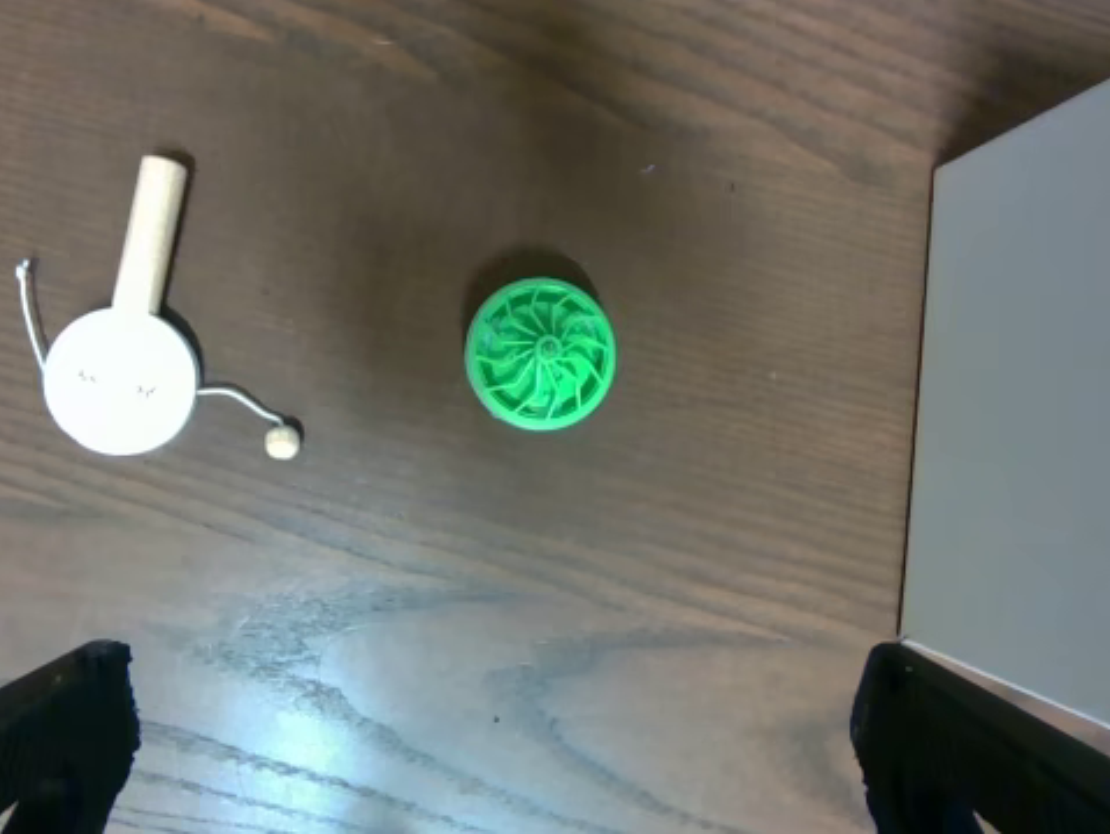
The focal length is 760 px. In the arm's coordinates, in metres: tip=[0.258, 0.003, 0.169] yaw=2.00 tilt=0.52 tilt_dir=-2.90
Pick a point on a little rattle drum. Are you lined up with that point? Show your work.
Little rattle drum: at (119, 365)
Going straight down, the gripper lands at: (428, 537)
Gap right in the image: about -0.107 m
Gap up in the image: about 0.059 m
Image right, in the arm's axes = (cos(yaw), sin(yaw)) = (cos(2.00), sin(2.00)) = (-0.416, 0.909)
Image up, in the arm's axes = (-sin(yaw), cos(yaw)) = (-0.909, -0.416)
Move = gap right * image right + gap up * image up = -0.107 * (-0.416, 0.909) + 0.059 * (-0.909, -0.416) = (-0.009, -0.122) m
Goal = tip + move = (0.258, 0.003) + (-0.009, -0.122) = (0.249, -0.119) m
Distance to move = sqrt((-0.009)^2 + (-0.122)^2) = 0.122 m
Lined up (within 0.02 m)? 0.122 >= 0.02, so no
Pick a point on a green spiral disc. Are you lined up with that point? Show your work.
Green spiral disc: at (542, 347)
Going straight down, the gripper lands at: (428, 537)
Gap right in the image: about 0.036 m
Gap up in the image: about 0.066 m
Image right, in the arm's axes = (cos(yaw), sin(yaw)) = (cos(2.00), sin(2.00)) = (-0.416, 0.909)
Image up, in the arm's axes = (-sin(yaw), cos(yaw)) = (-0.909, -0.416)
Move = gap right * image right + gap up * image up = 0.036 * (-0.416, 0.909) + 0.066 * (-0.909, -0.416) = (-0.075, 0.005) m
Goal = tip + move = (0.258, 0.003) + (-0.075, 0.005) = (0.183, 0.008) m
Distance to move = sqrt((-0.075)^2 + 0.005^2) = 0.075 m
Lined up (within 0.02 m)? 0.075 >= 0.02, so no
